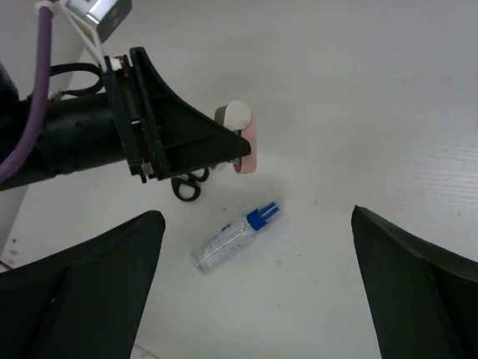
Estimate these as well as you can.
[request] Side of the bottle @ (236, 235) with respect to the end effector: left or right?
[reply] left
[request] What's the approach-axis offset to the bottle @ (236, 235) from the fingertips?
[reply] 0.112 metres
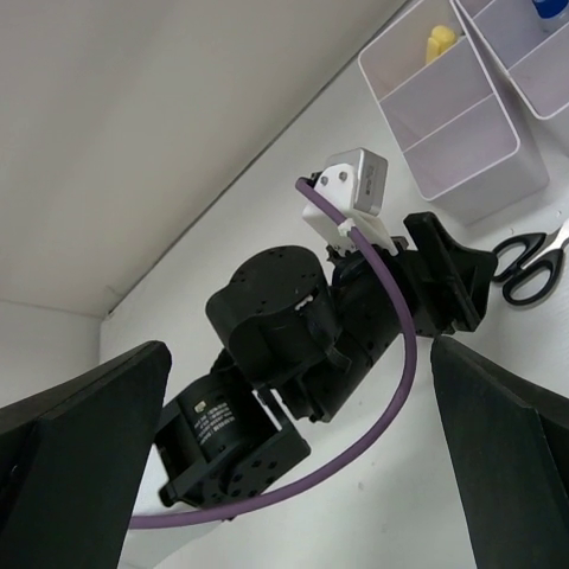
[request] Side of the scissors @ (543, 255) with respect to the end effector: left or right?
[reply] right
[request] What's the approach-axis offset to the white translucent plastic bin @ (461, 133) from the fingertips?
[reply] 0.286 metres
